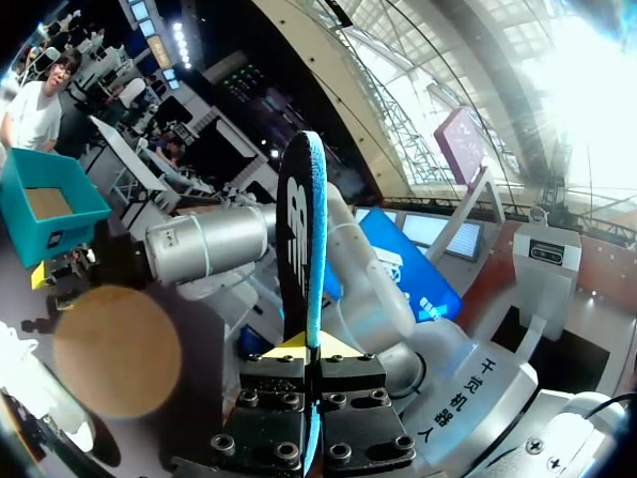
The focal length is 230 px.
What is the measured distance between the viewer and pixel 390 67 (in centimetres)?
421.9

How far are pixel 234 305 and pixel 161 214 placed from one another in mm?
1319

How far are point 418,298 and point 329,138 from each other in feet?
18.839

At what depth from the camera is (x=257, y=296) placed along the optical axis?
179.7cm

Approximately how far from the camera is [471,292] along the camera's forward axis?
192.2 centimetres

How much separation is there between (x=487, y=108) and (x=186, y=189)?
554.6cm

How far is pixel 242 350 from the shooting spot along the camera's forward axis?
222.2 cm

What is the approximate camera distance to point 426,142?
474.9 centimetres

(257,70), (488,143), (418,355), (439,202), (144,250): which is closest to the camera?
(144,250)

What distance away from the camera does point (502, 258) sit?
1.862 m

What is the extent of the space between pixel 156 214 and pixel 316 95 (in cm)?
520.5

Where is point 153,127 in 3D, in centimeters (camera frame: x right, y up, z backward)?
(-475.6, 327.4, -466.4)

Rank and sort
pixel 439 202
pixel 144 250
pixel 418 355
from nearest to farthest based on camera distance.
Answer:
1. pixel 144 250
2. pixel 418 355
3. pixel 439 202

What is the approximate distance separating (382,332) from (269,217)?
0.265 meters

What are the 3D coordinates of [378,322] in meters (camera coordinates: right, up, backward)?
(0.090, -0.123, -0.311)

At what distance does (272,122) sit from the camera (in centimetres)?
567.7

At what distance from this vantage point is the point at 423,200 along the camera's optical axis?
501.5 centimetres

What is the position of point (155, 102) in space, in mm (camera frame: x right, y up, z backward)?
(-4886, 4192, -4545)

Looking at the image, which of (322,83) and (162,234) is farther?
(322,83)

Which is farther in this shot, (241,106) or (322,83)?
(241,106)

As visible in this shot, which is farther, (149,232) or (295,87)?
(295,87)

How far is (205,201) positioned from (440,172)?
17.661ft

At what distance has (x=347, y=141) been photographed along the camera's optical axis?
6006mm
